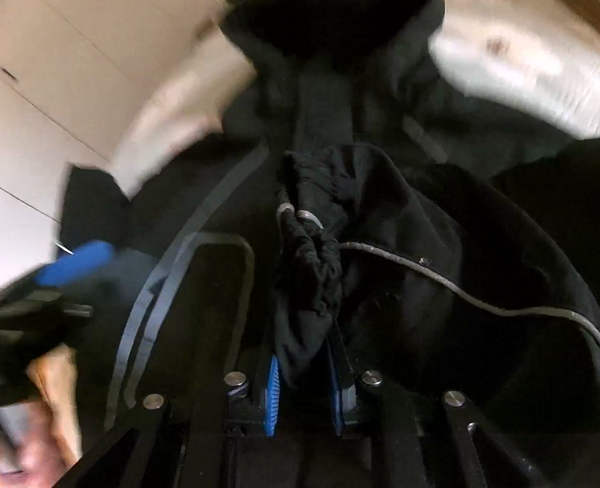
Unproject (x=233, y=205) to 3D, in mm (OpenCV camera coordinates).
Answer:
(-54, -32, 214)

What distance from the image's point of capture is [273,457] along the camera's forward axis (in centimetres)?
12.1

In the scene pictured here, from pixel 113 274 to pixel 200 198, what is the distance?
13.1 centimetres

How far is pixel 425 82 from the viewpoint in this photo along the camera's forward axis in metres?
0.18

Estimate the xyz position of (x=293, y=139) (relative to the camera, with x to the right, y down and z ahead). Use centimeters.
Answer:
(-0.5, -8.2, 20.0)

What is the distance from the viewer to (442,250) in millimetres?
115

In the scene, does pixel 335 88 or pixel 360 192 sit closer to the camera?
pixel 360 192

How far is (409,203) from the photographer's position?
12.1 centimetres

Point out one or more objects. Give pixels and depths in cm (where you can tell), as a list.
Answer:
- jacket (502, 236): 10.9 cm
- white wardrobe (39, 75)

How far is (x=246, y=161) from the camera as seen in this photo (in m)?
0.23

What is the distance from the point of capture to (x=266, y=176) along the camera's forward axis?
0.21 m

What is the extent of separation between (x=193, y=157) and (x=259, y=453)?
0.27m

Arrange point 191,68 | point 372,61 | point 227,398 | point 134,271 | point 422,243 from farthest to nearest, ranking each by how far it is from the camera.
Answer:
point 191,68 → point 134,271 → point 372,61 → point 422,243 → point 227,398

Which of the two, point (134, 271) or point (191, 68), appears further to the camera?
point (191, 68)

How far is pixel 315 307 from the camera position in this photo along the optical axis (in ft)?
0.32

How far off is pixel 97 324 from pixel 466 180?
0.35 meters

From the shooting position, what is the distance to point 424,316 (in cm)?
11.0

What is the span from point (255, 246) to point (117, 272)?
170 millimetres
